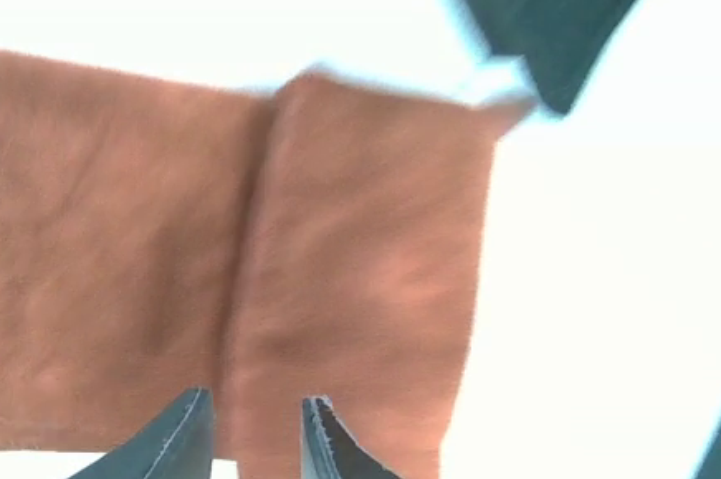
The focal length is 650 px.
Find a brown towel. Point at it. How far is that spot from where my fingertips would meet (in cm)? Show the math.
Where the fingertips would meet: pixel (254, 409), depth ≈ 14.9 cm
Brown towel: pixel (2, 240), depth ≈ 24.3 cm
Forward = object depth - fingertip depth = 24.3 - 14.9 = 9.4 cm
Right of the fingertips ≈ -9.8 cm
Down from the fingertips ≈ -5.2 cm
Straight-line distance = sqrt(forward^2 + right^2 + down^2) = sqrt(9.4^2 + (-9.8)^2 + (-5.2)^2) = 14.5 cm
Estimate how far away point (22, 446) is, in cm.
25.4
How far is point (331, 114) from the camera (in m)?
0.25
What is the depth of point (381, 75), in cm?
25.9
